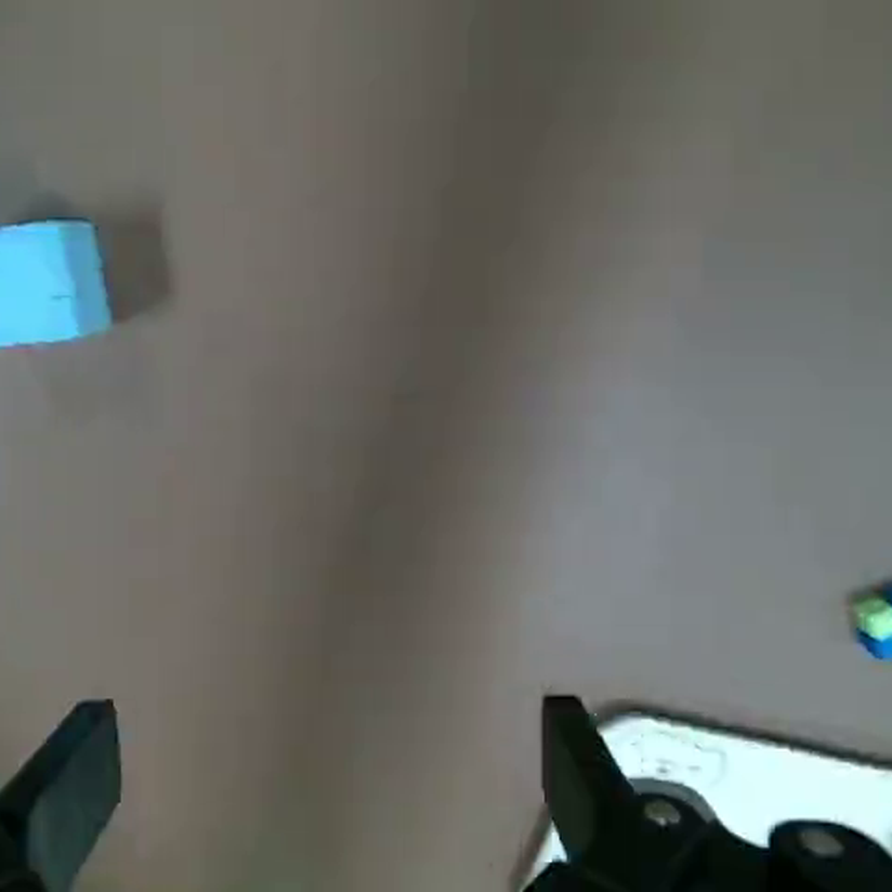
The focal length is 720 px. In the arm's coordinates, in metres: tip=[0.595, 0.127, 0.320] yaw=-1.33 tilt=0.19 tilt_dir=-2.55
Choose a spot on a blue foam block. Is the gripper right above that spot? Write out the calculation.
Blue foam block: pixel (25, 281)
Where the gripper would land: (331, 394)
Error right in the picture ≈ -0.156 m
Error up in the picture ≈ 0.076 m
Picture right, in the arm's axes = (cos(yaw), sin(yaw)) = (cos(-1.33), sin(-1.33)) = (0.238, -0.971)
Picture up, in the arm's axes = (-sin(yaw), cos(yaw)) = (0.971, 0.238)
Move = error right * picture right + error up * picture up = -0.156 * (0.238, -0.971) + 0.076 * (0.971, 0.238) = (0.037, 0.170) m
Target = tip + move = (0.595, 0.127) + (0.037, 0.170) = (0.632, 0.297) m
Length of the move = sqrt(0.037^2 + 0.170^2) = 0.174 m
Lined up (within 0.02 m)? 0.174 >= 0.02, so no
